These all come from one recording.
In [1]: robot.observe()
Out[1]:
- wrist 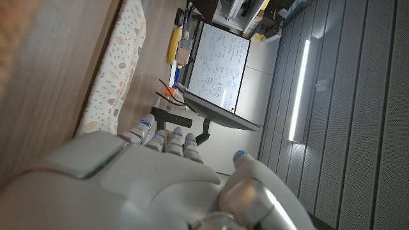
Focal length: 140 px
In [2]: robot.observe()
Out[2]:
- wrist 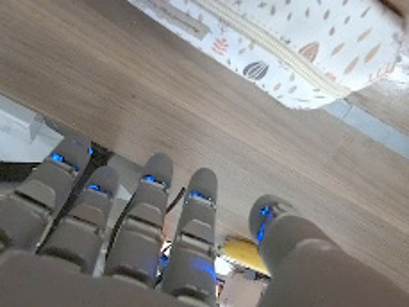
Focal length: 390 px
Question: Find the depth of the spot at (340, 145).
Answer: 0.29 m

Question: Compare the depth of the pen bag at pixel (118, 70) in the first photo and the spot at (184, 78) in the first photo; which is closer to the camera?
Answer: The pen bag at pixel (118, 70) in the first photo

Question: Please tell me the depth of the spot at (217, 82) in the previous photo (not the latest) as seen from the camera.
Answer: 2.12 m

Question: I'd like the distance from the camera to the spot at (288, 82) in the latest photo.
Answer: 0.22 m

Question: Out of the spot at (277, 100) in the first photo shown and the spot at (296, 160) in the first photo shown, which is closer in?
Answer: The spot at (296, 160) in the first photo shown

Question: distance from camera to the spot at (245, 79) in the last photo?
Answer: 0.27 m

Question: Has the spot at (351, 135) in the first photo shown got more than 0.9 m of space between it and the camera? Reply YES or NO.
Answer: YES

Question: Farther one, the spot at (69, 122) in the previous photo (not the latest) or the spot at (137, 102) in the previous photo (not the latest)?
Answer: The spot at (137, 102) in the previous photo (not the latest)

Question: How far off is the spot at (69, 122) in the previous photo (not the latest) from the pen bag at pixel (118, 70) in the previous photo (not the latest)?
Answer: 0.09 m

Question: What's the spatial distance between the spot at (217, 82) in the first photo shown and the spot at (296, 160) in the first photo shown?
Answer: 1.40 m

